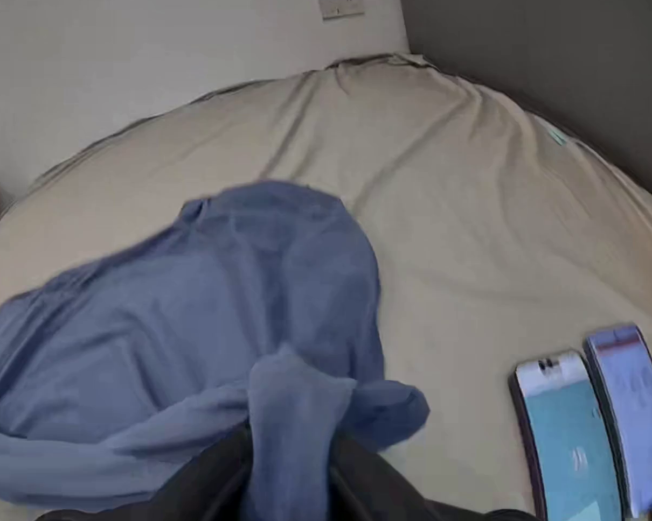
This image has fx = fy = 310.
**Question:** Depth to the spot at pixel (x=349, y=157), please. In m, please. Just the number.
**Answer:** 0.48

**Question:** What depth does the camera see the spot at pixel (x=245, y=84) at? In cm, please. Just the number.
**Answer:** 112

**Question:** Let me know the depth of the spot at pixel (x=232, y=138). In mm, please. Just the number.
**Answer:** 642

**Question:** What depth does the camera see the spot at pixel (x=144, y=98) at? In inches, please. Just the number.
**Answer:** 41

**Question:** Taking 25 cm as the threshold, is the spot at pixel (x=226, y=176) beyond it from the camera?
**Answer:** Yes

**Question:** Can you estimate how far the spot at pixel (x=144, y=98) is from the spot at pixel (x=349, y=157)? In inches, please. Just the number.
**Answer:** 44

